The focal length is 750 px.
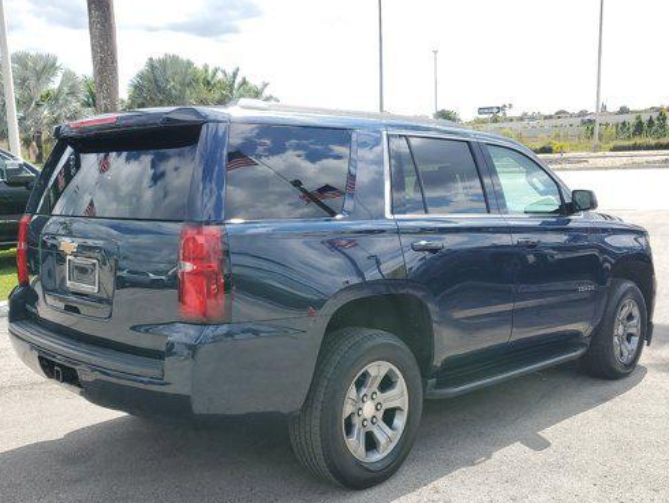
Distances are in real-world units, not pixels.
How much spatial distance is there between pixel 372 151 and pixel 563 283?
180 cm

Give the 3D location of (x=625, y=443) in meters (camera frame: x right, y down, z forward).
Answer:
(1.70, 1.12, 4.41)

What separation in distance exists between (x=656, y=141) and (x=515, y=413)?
56.6 meters

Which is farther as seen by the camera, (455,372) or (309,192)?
(455,372)

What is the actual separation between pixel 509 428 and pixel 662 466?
90cm

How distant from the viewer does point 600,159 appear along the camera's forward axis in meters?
45.3

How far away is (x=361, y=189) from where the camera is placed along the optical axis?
3.86 m

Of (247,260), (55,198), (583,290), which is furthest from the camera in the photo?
(583,290)

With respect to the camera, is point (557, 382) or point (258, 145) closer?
point (258, 145)

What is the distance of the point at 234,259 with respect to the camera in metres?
3.22

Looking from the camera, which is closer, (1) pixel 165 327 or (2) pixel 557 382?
(1) pixel 165 327

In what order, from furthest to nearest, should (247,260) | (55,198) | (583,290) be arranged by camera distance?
1. (583,290)
2. (55,198)
3. (247,260)

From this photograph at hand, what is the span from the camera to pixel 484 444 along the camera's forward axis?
4392 millimetres

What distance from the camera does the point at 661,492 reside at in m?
3.76

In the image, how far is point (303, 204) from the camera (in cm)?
358

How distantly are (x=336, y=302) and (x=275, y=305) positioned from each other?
1.15 ft

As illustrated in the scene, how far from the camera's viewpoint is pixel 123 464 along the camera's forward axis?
4.08 m

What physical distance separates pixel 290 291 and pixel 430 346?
110 centimetres

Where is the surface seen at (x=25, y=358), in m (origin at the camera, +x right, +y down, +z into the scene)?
(-1.69, 0.59, 4.02)

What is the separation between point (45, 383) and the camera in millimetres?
5629

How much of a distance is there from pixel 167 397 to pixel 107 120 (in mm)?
1451

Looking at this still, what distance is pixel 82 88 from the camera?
40.0 metres

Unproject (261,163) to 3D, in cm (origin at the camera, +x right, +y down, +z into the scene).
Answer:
(-34, -41, 349)
